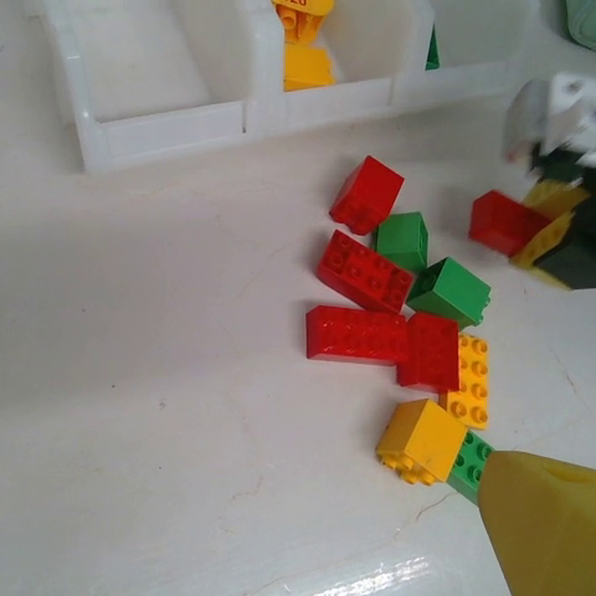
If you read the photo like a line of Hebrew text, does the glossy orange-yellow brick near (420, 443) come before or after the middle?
before
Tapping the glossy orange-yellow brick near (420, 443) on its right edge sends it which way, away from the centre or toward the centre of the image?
toward the centre
